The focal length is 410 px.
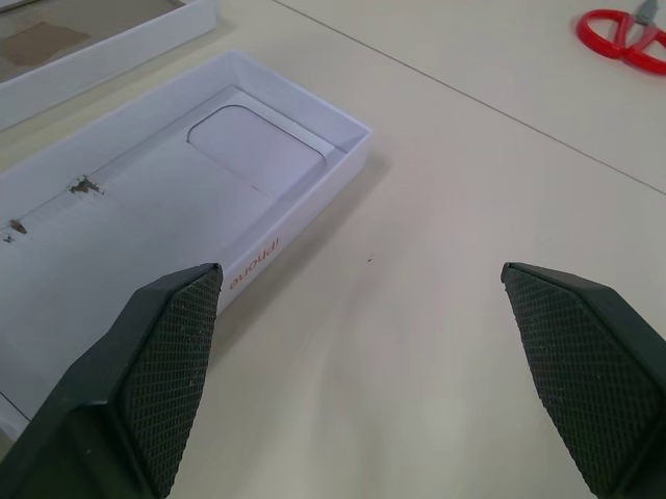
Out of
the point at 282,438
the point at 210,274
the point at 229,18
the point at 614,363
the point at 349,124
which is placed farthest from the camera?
the point at 229,18

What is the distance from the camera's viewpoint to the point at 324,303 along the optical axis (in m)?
0.195

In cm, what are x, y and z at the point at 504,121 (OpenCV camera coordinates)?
(13.0, -9.4, 30.0)

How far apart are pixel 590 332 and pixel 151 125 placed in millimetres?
237

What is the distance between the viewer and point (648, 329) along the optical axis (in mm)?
66

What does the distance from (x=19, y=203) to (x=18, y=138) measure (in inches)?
1.89

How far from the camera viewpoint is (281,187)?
0.229 metres

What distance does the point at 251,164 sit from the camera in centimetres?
23.6

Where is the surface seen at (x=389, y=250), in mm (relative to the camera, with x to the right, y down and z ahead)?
(33, 1, 217)

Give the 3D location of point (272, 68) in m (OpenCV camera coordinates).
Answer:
(-0.040, -0.130, 0.295)

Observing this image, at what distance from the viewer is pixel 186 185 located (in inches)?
8.74

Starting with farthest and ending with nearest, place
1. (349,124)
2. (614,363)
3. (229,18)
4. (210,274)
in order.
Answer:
(229,18)
(349,124)
(210,274)
(614,363)

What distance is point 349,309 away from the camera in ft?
0.640

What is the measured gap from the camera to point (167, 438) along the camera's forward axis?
6.8cm

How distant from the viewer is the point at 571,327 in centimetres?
7.4

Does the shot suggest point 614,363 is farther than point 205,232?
No

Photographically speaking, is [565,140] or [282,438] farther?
[565,140]

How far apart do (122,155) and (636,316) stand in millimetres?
241

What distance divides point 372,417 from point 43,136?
229 mm

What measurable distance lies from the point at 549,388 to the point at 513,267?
29mm

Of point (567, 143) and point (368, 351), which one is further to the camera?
point (567, 143)

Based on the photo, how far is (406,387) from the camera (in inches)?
7.01

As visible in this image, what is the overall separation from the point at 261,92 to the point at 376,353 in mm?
181
